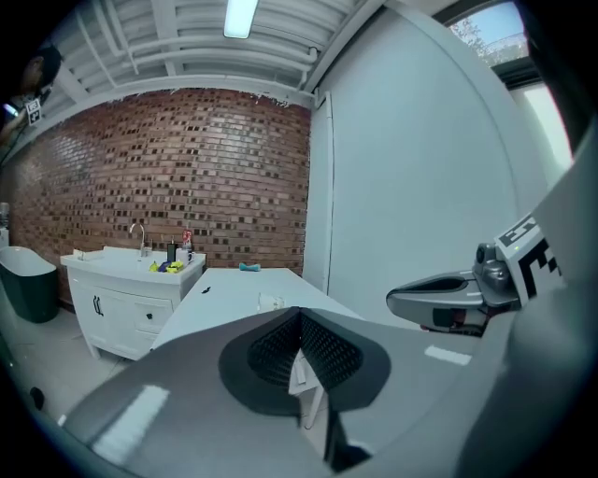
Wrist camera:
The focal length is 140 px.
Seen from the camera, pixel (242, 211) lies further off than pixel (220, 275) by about 33.8 cm.
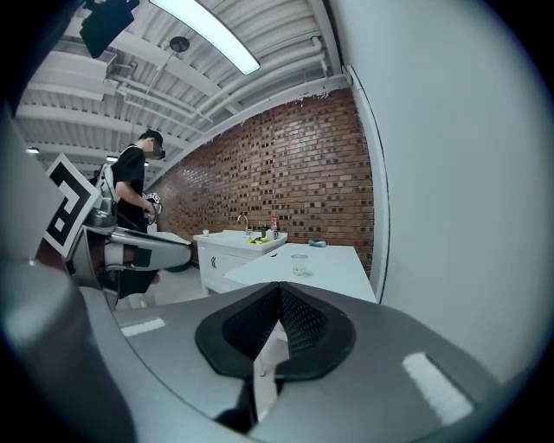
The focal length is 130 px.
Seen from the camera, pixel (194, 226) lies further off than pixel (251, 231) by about 68.1 cm.
